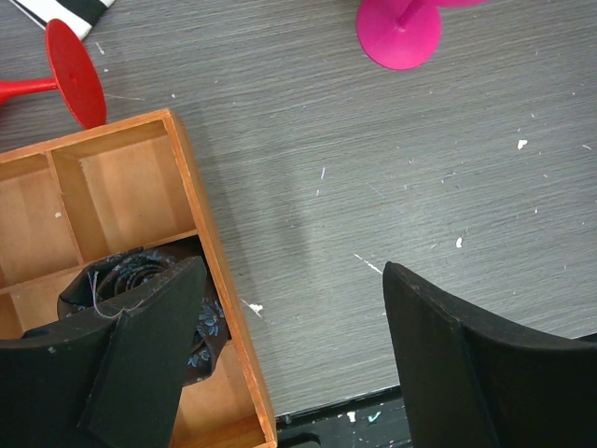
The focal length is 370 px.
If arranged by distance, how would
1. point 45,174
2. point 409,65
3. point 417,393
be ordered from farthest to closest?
point 409,65
point 45,174
point 417,393

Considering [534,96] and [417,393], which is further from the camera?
[534,96]

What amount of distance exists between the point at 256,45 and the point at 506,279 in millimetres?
303

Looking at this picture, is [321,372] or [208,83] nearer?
[208,83]

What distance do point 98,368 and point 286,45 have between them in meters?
0.294

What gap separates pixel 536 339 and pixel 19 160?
301 millimetres

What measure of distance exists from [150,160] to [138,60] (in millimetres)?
81

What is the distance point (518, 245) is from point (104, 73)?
38.7 cm

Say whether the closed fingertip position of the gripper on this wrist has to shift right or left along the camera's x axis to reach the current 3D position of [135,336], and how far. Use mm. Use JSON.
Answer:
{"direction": "left", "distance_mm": 37}

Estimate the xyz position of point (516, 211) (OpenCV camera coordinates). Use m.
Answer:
(0.198, -0.013, 0.330)

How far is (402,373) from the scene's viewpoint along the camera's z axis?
0.406 ft

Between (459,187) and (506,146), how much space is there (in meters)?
0.058

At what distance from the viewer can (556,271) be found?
0.337 m

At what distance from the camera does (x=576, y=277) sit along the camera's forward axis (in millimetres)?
339

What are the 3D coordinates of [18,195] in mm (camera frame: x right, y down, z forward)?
(-221, -24, 284)

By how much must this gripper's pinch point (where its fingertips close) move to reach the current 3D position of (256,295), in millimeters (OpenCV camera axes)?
(-33, 42, 162)

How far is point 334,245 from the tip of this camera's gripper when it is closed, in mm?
169

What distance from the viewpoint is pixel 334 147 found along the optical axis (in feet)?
1.019

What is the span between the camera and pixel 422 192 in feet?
1.051

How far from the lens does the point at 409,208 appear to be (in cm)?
32.0

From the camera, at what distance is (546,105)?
327 millimetres

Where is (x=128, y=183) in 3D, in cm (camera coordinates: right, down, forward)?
(-13.7, -3.4, 29.2)

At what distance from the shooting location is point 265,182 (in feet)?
1.006

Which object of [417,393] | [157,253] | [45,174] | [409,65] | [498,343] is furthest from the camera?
[409,65]

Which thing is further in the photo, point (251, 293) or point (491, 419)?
point (251, 293)

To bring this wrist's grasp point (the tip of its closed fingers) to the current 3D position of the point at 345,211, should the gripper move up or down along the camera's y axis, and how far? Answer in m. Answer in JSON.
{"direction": "up", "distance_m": 0.029}

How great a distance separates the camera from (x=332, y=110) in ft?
1.013
